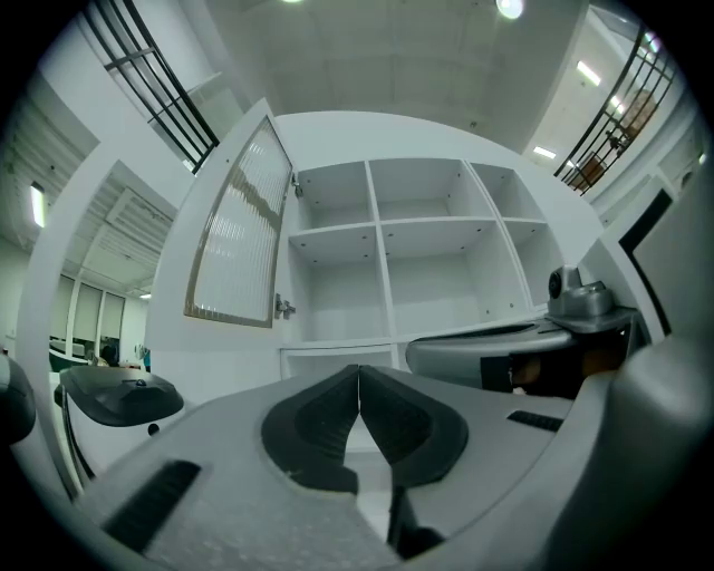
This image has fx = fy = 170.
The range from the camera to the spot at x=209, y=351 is 0.190 metres.
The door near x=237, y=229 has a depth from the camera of 0.267 metres.
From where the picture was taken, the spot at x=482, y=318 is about 0.557 metres away.
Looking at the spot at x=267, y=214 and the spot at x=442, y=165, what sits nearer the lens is the spot at x=267, y=214.
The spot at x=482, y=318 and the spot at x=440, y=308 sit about 0.177 metres from each other.
